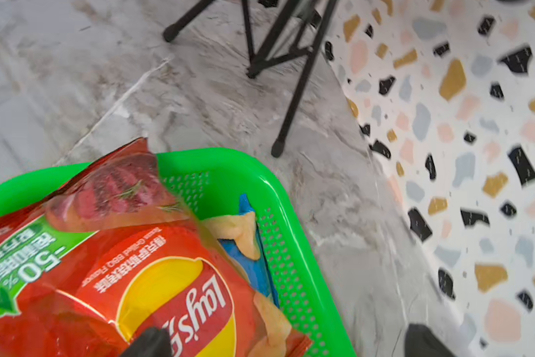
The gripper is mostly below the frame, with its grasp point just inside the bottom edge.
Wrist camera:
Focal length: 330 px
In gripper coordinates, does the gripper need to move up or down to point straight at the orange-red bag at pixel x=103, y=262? down
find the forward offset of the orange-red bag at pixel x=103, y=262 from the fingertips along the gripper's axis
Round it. about 0.08 metres
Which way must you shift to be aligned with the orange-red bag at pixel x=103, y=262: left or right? left
